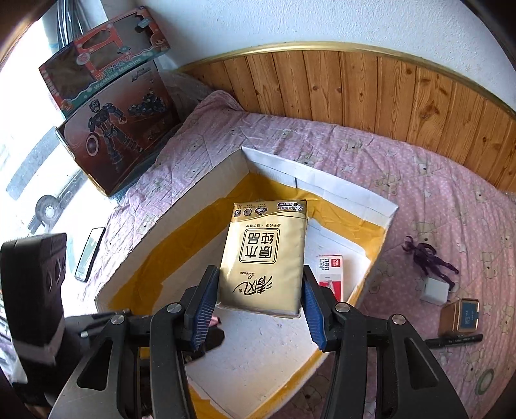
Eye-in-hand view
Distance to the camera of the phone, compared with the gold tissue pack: farther.
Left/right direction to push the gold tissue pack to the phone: left.
